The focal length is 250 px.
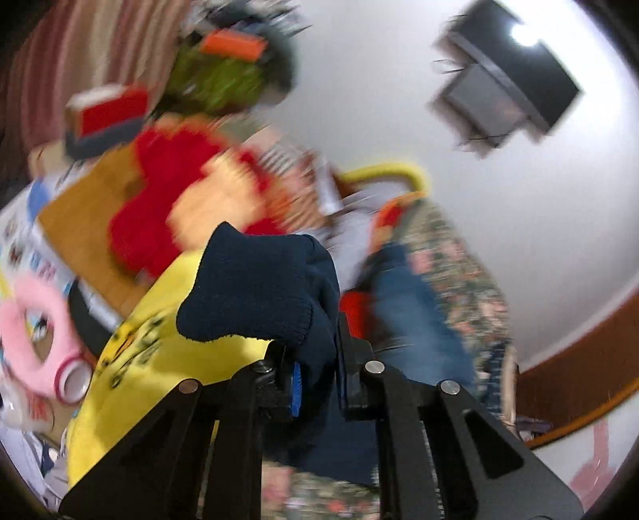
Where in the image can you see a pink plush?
(28, 332)

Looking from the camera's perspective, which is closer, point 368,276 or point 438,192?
point 368,276

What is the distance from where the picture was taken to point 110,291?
0.209 meters

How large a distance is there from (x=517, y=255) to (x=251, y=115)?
187.0 cm

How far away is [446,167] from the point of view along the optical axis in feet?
3.606

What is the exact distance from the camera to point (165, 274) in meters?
0.229

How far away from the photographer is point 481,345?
0.488m

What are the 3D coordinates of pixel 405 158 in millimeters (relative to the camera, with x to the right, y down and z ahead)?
(450, -518, 1160)

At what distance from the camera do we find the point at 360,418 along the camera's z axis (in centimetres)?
6.3

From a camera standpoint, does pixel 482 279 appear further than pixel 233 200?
Yes

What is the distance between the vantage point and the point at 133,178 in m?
0.309

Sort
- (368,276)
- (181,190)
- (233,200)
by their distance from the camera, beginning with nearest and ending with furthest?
(181,190) < (233,200) < (368,276)

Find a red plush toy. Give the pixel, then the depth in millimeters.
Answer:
(159, 208), 239 millimeters

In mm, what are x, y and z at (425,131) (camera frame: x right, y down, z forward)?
(532, -633, 1036)

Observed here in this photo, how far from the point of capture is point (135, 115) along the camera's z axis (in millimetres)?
494

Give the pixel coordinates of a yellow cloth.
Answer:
[159,360]

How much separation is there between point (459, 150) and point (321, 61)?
86.0 centimetres

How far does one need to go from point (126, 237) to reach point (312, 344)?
255mm

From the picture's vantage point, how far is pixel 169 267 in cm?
23.2

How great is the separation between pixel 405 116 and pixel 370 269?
1.036 meters
